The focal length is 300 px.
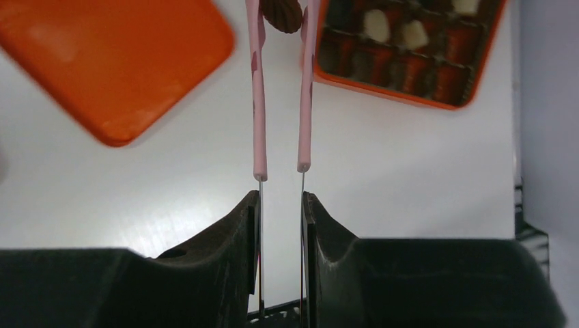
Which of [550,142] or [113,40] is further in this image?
[550,142]

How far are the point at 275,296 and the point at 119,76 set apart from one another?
1.067 ft

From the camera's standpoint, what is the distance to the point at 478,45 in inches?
12.23

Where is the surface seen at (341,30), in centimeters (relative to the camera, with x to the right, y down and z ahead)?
(4.6, -13.1, 29.2)

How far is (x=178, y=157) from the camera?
337mm

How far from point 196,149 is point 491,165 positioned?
1.277 feet

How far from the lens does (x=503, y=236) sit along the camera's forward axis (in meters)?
0.434

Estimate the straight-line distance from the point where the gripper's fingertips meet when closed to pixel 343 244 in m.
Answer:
0.074

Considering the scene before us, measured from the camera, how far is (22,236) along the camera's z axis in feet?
1.083

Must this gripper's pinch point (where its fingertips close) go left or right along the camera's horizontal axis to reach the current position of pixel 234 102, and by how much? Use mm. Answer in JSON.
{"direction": "left", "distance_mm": 62}

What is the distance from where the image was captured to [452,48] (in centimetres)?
31.2

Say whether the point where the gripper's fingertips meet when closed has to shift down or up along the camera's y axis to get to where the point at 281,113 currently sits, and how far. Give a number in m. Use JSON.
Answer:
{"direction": "up", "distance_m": 0.076}

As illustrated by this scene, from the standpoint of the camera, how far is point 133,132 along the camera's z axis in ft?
1.055

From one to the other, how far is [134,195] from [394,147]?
319 millimetres

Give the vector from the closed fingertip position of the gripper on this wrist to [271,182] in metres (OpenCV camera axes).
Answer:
(-0.023, 0.006, 0.211)

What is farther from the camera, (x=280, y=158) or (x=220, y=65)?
(x=280, y=158)

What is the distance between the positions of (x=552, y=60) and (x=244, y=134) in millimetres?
390

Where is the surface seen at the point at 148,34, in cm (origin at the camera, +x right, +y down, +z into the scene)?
(-15.1, -13.2, 30.3)

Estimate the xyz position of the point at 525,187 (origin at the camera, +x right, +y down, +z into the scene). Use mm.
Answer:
(351, 38, 446)

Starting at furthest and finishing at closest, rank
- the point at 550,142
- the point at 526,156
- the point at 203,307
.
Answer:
the point at 526,156
the point at 550,142
the point at 203,307

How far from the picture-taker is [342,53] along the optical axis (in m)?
0.300

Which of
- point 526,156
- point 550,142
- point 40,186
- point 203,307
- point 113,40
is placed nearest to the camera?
point 203,307

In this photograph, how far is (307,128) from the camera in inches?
6.03

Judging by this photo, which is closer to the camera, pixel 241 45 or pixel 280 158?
pixel 241 45

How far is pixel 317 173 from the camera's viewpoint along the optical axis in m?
0.367

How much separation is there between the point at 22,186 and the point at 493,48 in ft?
1.884

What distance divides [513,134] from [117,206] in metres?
0.516
